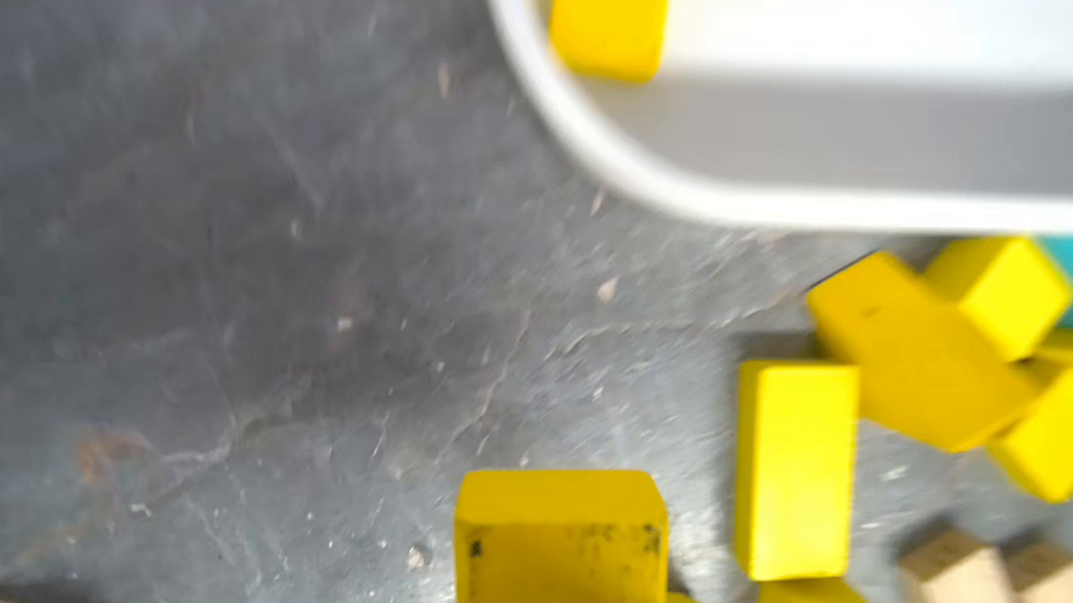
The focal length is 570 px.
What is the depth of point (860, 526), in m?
0.187
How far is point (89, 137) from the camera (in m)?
0.149
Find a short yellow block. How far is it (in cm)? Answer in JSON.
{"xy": [996, 278], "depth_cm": 15.7}
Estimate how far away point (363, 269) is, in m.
0.161
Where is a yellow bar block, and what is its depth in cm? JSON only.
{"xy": [560, 537], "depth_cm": 8.0}
